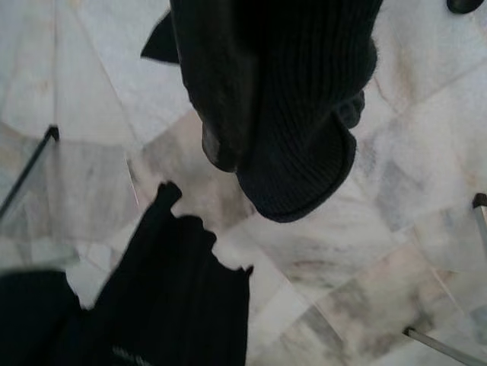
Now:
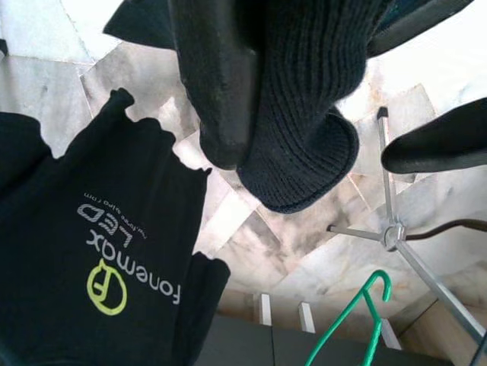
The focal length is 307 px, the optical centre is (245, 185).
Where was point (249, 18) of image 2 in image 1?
on the gripper
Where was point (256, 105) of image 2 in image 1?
on the gripper
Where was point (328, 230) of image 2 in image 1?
[404, 334]
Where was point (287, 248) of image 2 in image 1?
[352, 349]
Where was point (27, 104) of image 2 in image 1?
[72, 186]
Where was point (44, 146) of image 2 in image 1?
[71, 296]
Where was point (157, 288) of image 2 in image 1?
out of view
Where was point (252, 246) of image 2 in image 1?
[308, 345]
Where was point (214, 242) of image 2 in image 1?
[263, 337]
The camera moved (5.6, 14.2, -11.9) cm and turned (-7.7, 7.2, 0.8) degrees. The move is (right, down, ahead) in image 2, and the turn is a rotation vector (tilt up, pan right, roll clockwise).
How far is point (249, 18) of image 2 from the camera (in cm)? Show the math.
Same point in image 1: it moves with the camera, so can't triangulate
Depth by eye ≈ 6.4 cm
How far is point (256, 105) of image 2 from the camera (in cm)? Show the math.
Same point in image 1: it moves with the camera, so can't triangulate
Depth by eye ≈ 6.7 cm
